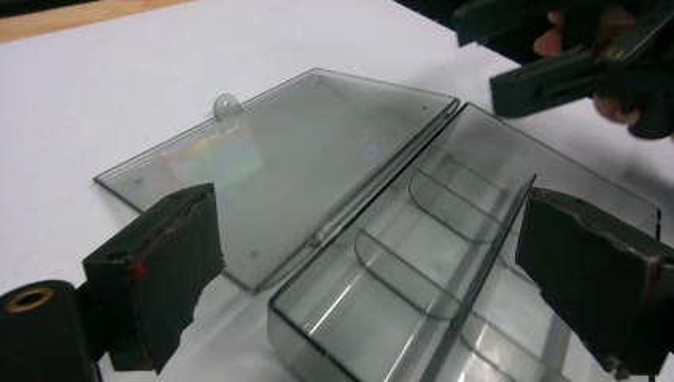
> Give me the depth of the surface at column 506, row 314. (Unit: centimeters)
17.8 centimeters
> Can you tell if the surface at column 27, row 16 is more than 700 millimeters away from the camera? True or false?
false
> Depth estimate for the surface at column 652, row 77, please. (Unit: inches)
5.4 inches
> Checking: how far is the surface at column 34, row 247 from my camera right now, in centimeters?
15.7 centimeters
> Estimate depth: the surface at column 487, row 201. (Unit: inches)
9.1 inches
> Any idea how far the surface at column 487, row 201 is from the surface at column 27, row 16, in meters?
0.403 meters
